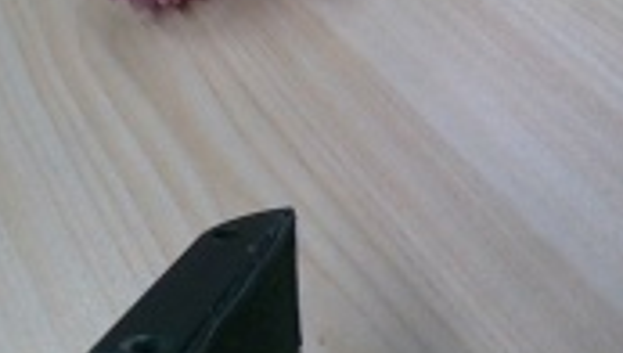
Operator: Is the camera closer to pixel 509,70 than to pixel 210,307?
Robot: no
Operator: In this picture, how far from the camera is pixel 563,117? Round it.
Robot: approximately 14 centimeters
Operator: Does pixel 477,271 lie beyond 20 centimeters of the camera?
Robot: no
